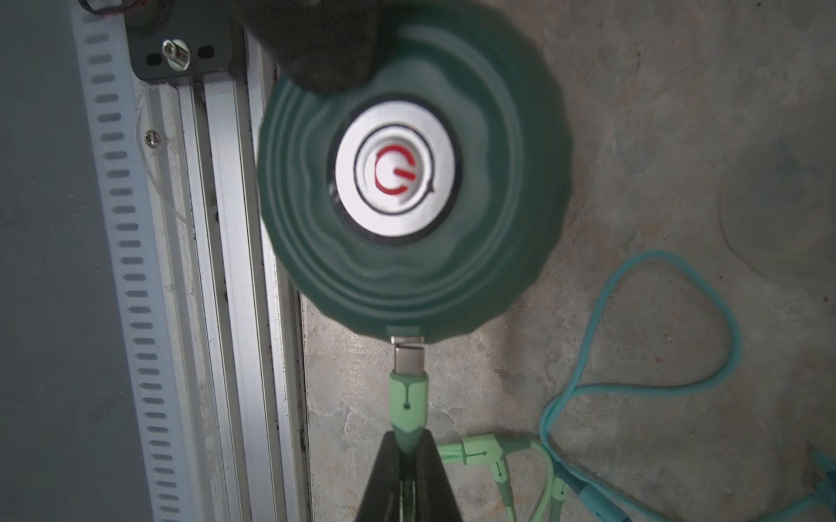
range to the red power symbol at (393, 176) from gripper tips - 7.8cm
